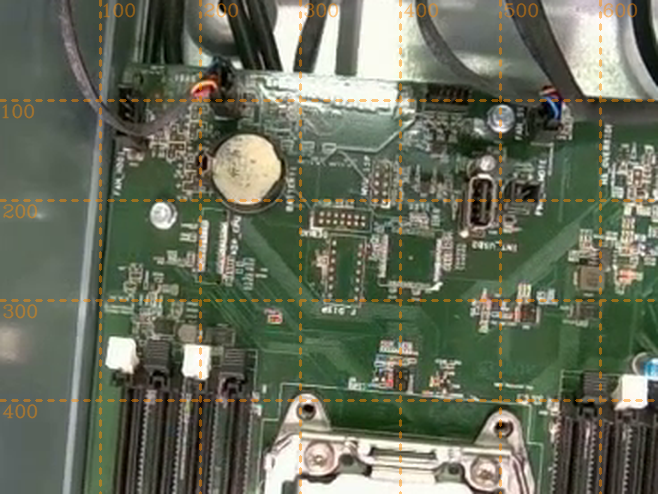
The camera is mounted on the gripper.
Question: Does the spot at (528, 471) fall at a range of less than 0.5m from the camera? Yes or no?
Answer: yes

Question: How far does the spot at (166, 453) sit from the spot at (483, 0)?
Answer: 0.165m

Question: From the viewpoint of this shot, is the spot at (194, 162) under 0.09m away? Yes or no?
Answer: no

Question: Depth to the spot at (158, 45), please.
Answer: 0.226m

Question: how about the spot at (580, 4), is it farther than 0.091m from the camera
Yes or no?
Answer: yes

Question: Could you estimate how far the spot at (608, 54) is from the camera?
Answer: 0.221m

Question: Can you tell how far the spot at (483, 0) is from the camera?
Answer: 0.224m

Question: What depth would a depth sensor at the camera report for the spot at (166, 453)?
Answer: 0.195m

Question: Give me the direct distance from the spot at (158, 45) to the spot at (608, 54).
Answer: 0.138m

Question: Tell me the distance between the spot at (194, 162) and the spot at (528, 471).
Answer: 0.130m

